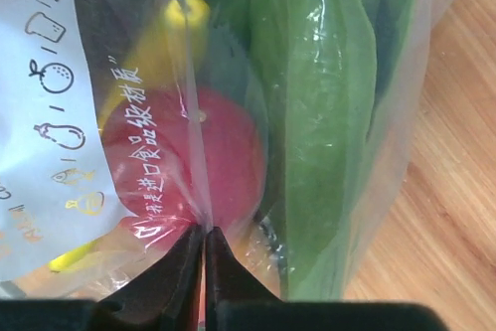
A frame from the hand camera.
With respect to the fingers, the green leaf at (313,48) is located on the right.
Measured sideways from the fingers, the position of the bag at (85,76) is 3 centimetres to the left.
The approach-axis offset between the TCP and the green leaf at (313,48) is 6 centimetres.
